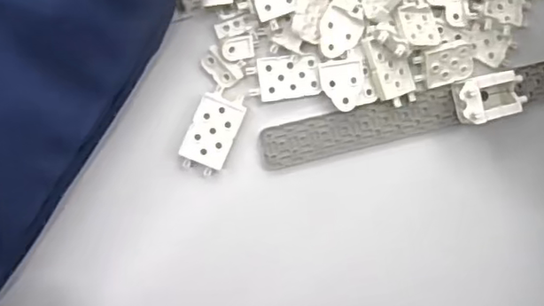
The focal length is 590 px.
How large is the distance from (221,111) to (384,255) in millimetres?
135

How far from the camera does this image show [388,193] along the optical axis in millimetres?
370

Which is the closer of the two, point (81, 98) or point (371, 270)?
point (81, 98)

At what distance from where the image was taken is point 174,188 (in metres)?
0.366

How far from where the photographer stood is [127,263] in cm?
37.1

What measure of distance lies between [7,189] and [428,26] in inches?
9.18

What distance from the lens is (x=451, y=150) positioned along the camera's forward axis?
360 mm

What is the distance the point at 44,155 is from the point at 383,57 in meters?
0.185

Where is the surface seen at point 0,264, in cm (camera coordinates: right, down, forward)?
(-12.7, 5.2, 31.8)

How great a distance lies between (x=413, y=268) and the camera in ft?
1.218

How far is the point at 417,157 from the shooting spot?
362 millimetres

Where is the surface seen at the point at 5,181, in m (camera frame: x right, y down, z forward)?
(-0.118, 0.011, 0.295)

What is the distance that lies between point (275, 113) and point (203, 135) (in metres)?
0.043

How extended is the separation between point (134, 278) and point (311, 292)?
4.10 inches

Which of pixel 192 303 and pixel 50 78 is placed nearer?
pixel 50 78

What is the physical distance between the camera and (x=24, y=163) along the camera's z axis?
0.295m

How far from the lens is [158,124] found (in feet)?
1.186

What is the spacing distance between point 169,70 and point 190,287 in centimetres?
12.9

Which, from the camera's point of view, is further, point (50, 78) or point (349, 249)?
point (349, 249)

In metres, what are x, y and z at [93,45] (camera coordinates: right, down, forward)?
(-0.080, -0.050, 0.286)

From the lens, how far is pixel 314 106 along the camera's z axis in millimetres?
355
